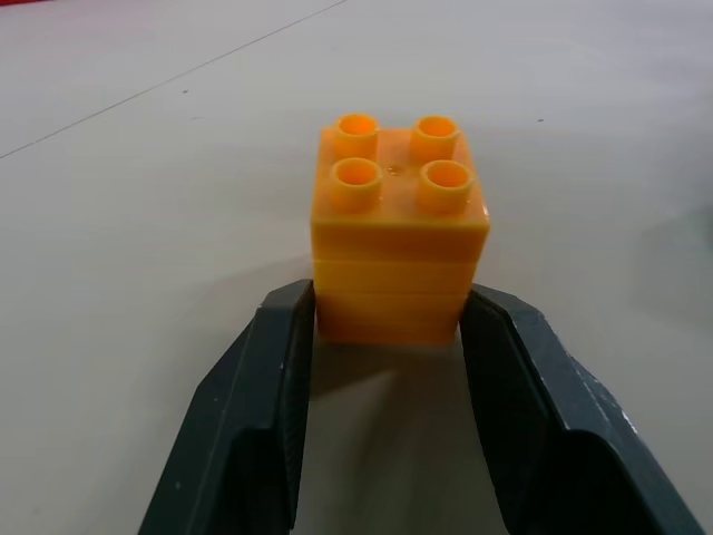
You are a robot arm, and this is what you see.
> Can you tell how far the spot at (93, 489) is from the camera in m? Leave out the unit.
0.080
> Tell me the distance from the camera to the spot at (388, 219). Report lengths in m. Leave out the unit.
0.080
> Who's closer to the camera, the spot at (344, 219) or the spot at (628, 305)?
spot at (344, 219)
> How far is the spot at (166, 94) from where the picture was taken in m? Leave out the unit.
0.199
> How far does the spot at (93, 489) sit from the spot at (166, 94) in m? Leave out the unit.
0.174
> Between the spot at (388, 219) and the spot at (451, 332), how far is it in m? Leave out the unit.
0.033
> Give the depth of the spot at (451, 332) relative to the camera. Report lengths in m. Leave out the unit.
0.097
